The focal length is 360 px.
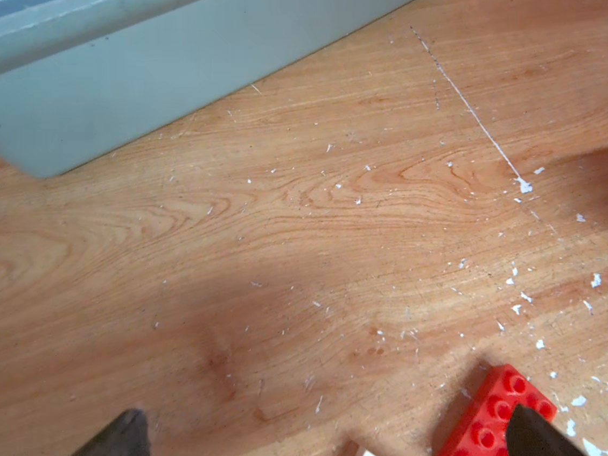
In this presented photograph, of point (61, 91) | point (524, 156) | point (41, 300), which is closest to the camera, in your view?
point (61, 91)

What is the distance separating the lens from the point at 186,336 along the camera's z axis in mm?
218

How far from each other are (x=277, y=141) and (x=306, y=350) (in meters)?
0.143

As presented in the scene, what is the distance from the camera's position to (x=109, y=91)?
0.709 feet

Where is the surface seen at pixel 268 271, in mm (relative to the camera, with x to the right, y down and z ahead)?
(-22, 25, 235)

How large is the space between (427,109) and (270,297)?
19.2cm

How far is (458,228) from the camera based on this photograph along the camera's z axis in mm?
251

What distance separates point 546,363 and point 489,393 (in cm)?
5.4

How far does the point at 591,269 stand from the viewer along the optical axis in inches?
9.48

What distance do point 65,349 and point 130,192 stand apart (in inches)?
3.85

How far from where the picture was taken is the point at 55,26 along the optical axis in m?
0.167

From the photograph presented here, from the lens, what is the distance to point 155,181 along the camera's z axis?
25.8 centimetres

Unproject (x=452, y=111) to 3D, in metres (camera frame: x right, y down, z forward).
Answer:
(0.124, -0.091, 0.293)

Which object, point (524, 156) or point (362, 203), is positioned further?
point (524, 156)

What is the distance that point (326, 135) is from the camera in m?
0.279

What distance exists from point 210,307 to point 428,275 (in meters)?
0.140

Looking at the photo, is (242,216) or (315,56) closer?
(242,216)

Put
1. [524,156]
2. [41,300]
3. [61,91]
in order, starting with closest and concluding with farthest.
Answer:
[61,91] → [41,300] → [524,156]

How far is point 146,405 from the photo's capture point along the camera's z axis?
0.204 meters

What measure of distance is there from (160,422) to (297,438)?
0.243 ft

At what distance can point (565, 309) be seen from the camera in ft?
0.752

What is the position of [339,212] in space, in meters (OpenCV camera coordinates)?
(0.025, -0.010, 0.253)

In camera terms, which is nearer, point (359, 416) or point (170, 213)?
point (359, 416)
